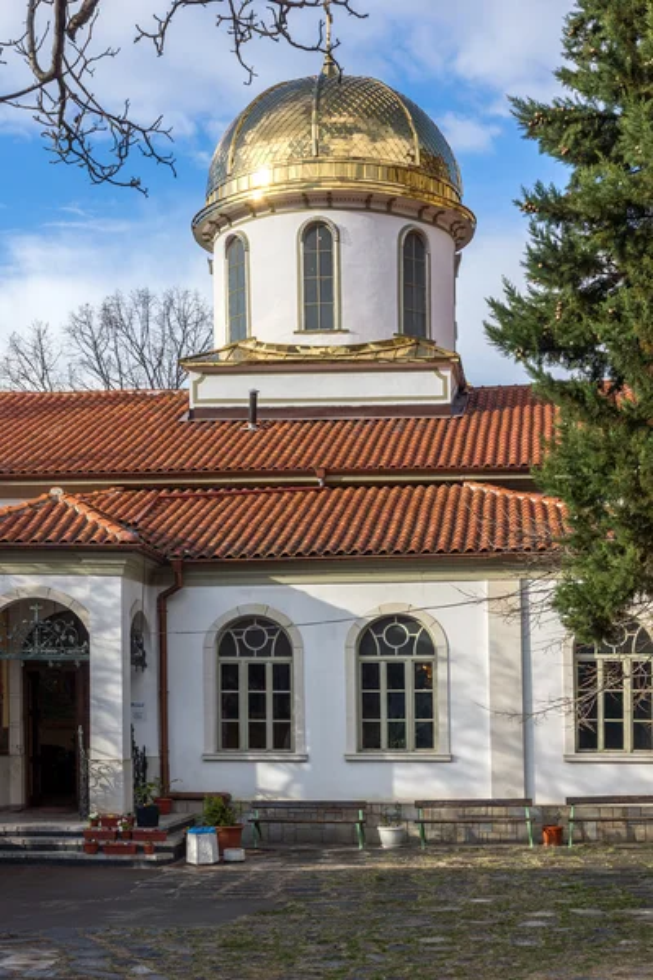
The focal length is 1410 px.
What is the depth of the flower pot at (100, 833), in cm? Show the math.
Endpoints: (83, 834), (116, 835)
True size ≈ 38.4 cm
Size in the image = √((116 − 83)² + (835 − 834)²) = 33 px
Distance = focal length × true size ÷ size in the image = 1410 × 38.4 ÷ 33 = 1640.7 cm
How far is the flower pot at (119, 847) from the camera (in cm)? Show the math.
Endpoints: (102, 847), (135, 848)
True size ≈ 38.8 cm
Size in the image = √((135 − 102)² + (848 − 847)²) = 33 px
Distance = focal length × true size ÷ size in the image = 1410 × 38.8 ÷ 33 = 1657.8 cm
